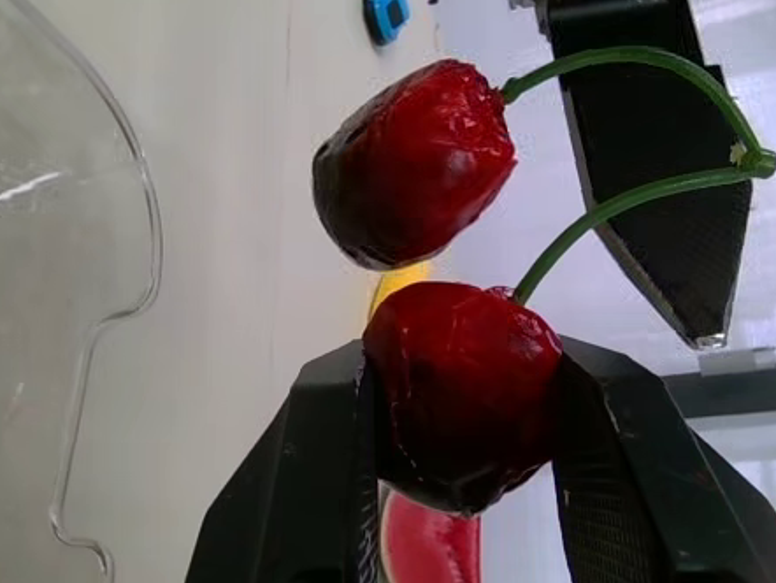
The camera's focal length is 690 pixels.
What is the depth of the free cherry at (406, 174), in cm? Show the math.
True size ≈ 3.0 cm
Edges: (332, 240), (499, 92)
Size in the image = √((499 - 332)² + (240 - 92)²) = 223 px
Distance = focal length × true size / size in the image = 690 × 3.0 / 223 = 9.3 cm
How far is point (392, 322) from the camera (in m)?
0.09
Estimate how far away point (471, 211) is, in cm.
8.8
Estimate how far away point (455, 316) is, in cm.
8.9
